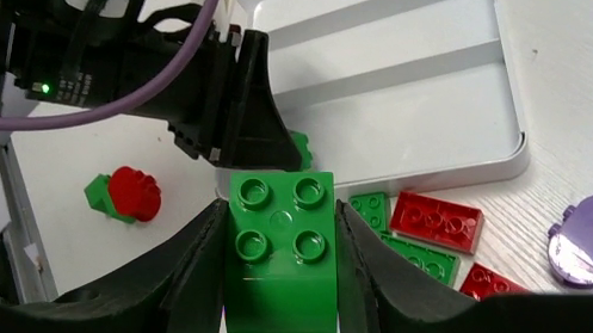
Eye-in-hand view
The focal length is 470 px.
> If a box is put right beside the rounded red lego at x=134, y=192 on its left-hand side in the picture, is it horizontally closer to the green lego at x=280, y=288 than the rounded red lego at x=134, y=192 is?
no
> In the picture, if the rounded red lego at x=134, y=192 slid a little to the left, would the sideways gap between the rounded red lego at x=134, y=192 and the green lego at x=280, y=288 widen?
yes
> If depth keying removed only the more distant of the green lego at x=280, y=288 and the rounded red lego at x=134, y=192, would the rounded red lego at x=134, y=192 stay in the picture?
no
